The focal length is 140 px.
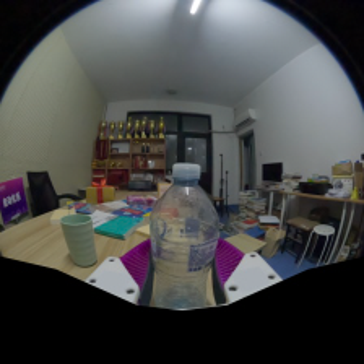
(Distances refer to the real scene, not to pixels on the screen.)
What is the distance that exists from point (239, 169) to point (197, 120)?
1868mm

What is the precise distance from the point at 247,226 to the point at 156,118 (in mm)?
3357

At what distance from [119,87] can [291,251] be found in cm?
454.1

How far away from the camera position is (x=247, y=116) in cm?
285.6

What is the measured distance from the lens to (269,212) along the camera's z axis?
6.907ft

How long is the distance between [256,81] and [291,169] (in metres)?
2.126

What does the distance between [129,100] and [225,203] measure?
402.3cm

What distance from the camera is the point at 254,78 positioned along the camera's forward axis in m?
2.187

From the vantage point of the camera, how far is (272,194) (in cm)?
208.2

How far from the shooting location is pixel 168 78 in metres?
2.551

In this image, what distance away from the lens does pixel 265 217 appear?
183.6cm

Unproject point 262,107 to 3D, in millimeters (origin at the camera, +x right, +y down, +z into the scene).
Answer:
(1765, -1623, 2467)

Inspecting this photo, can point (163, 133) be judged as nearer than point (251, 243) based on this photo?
No

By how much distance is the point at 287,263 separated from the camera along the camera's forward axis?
1.029 metres

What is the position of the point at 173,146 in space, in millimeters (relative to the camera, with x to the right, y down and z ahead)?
(-258, -894, 3643)

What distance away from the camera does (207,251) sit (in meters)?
0.093

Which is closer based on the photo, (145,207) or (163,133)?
(145,207)

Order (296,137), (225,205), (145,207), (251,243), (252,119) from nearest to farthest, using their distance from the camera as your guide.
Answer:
1. (145,207)
2. (251,243)
3. (296,137)
4. (252,119)
5. (225,205)

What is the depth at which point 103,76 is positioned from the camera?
205.1cm

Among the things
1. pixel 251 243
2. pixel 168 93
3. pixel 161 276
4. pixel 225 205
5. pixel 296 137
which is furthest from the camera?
pixel 225 205

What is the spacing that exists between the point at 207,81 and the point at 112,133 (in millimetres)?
2656

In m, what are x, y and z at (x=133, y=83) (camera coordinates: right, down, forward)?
(-1.144, -2.284, 2.589)

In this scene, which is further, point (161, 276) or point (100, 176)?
point (100, 176)
